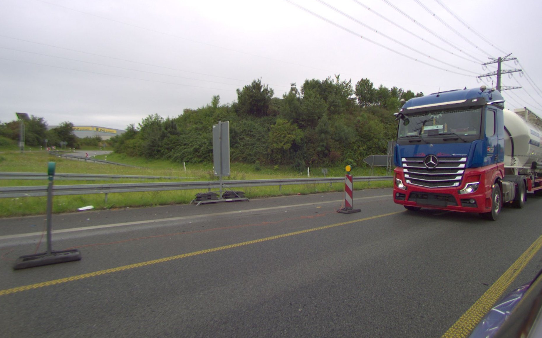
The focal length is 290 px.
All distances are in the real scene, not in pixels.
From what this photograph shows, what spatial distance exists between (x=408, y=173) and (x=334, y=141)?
111 ft

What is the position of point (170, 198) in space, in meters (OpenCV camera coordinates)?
(-3.87, 1.08, 11.18)

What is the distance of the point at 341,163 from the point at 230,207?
32975 mm

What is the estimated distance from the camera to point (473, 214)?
9.05 m

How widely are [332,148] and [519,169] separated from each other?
1139 inches

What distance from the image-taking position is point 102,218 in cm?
771

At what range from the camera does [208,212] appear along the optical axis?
28.6 ft

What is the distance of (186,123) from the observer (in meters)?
55.8

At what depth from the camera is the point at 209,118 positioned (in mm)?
50674

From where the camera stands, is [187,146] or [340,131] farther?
[187,146]

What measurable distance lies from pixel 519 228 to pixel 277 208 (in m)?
6.29

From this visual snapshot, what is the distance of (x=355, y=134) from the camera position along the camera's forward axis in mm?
41986

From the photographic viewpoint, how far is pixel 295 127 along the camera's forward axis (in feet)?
134

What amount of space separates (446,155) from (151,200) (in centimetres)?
958

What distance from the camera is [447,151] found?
811 cm

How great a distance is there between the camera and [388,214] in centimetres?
886

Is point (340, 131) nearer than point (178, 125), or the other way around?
point (340, 131)

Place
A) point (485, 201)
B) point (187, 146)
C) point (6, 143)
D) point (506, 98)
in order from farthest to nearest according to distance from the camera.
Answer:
1. point (6, 143)
2. point (187, 146)
3. point (506, 98)
4. point (485, 201)

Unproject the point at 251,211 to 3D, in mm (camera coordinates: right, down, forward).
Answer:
(-607, 1269, 9102)

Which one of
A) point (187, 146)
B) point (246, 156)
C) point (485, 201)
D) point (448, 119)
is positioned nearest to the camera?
point (485, 201)

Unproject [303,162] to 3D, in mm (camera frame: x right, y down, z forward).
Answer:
(4409, -878, 39505)

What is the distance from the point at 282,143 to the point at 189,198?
1133 inches

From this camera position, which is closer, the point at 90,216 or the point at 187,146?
the point at 90,216
